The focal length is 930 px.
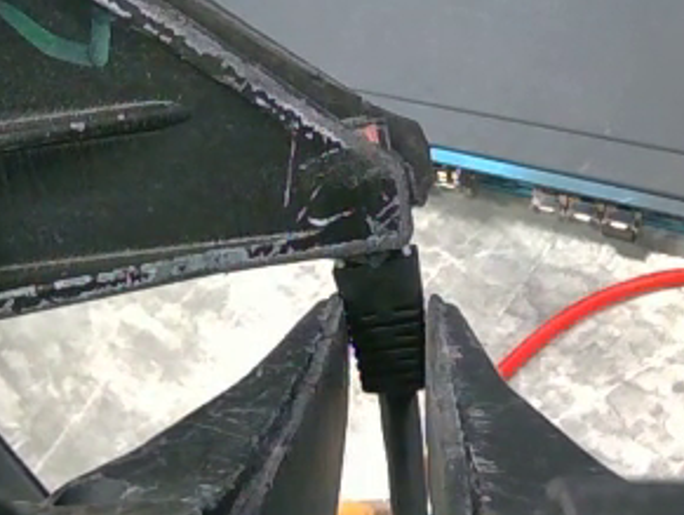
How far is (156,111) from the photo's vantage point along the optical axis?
0.437ft

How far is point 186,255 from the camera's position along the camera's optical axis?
0.454 ft

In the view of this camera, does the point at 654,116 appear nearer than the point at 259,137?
No

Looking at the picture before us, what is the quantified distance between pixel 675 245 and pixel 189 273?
0.253m

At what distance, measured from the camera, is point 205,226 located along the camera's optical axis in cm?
13.9

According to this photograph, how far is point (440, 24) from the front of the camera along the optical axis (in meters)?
0.358

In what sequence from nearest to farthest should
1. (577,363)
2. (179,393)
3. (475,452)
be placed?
(475,452)
(577,363)
(179,393)

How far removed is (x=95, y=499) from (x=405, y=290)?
0.255 ft

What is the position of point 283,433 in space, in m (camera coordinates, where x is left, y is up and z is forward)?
(0.006, -0.018, 0.094)

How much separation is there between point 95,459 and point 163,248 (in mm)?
329

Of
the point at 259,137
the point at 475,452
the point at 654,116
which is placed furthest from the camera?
the point at 654,116

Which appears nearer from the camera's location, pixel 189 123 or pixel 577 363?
pixel 189 123

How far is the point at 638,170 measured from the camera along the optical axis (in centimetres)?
31.1

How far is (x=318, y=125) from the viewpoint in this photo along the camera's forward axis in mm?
132

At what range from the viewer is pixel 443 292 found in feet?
1.250

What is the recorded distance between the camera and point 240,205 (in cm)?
13.7

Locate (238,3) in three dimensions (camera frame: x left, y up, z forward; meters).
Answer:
(0.045, 0.112, 0.406)

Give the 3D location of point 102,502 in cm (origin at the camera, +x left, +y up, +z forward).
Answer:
(1.9, -1.9, 7.5)

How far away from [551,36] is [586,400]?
5.41 inches

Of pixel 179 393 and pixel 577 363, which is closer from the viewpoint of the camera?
pixel 577 363

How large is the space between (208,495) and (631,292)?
0.295m

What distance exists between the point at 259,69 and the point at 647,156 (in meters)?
0.213

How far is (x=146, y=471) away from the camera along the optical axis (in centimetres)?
8.5
